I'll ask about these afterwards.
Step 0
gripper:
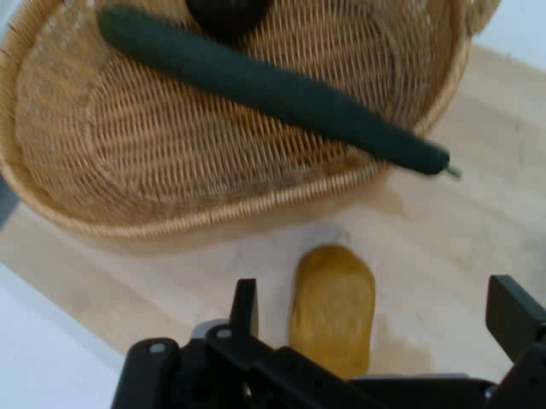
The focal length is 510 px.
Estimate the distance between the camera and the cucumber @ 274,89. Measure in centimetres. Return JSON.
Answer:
{"estimate_cm": 35.3}
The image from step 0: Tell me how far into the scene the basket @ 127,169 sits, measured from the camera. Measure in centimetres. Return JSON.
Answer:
{"estimate_cm": 43.6}
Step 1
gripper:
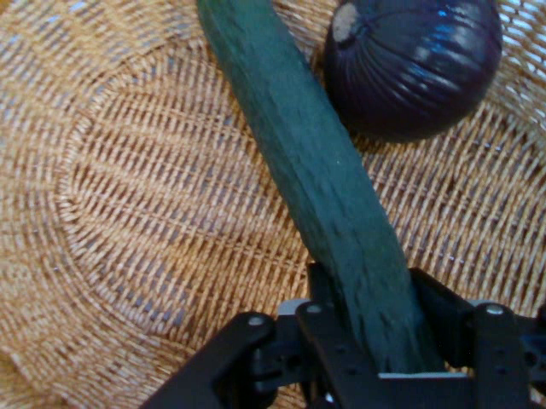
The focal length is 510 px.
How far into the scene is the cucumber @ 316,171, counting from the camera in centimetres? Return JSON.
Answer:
{"estimate_cm": 18.2}
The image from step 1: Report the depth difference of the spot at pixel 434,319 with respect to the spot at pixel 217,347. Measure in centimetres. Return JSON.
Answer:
{"estimate_cm": 3.7}
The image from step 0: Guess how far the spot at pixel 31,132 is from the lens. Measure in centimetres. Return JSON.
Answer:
{"estimate_cm": 42.7}
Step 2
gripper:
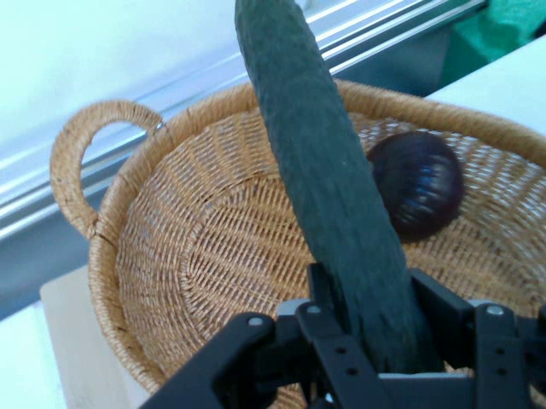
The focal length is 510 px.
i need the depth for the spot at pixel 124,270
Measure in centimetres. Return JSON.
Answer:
{"estimate_cm": 37.8}
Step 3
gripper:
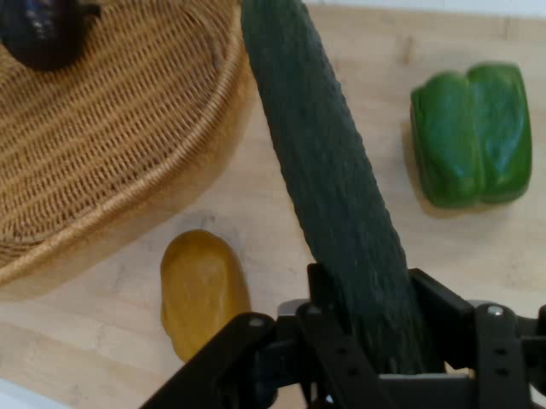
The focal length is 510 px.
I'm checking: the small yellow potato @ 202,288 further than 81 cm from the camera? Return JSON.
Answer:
{"estimate": false}
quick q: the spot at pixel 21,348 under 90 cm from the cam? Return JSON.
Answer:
{"estimate": true}
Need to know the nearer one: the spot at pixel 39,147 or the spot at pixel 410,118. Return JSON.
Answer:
{"estimate": "spot at pixel 410,118"}
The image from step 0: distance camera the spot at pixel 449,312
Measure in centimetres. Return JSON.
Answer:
{"estimate_cm": 35.9}
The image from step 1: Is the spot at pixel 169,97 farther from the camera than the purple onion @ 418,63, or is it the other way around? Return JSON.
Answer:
{"estimate": "spot at pixel 169,97"}
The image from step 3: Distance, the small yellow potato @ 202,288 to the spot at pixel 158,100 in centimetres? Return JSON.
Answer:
{"estimate_cm": 17.5}
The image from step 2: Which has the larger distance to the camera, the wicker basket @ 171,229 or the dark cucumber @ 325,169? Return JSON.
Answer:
{"estimate": "wicker basket"}
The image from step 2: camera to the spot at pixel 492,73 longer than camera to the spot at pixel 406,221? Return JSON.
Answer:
{"estimate": true}
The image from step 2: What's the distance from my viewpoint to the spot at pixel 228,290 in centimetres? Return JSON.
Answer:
{"estimate_cm": 40.1}
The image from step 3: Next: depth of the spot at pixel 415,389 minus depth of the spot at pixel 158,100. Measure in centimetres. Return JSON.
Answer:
{"estimate_cm": -32.3}
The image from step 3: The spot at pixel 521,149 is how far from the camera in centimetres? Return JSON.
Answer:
{"estimate_cm": 29.3}
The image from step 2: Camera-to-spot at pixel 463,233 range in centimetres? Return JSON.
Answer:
{"estimate_cm": 39.9}
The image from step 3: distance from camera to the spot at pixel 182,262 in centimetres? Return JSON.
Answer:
{"estimate_cm": 34.5}
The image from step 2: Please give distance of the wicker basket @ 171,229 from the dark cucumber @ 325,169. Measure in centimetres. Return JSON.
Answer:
{"estimate_cm": 27.2}
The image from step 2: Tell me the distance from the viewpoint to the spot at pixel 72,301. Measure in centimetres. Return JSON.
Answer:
{"estimate_cm": 41.8}
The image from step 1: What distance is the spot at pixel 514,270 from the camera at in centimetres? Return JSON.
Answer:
{"estimate_cm": 24.6}
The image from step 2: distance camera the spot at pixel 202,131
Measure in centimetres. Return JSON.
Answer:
{"estimate_cm": 42.0}
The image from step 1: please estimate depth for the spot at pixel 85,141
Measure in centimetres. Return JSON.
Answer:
{"estimate_cm": 27.6}
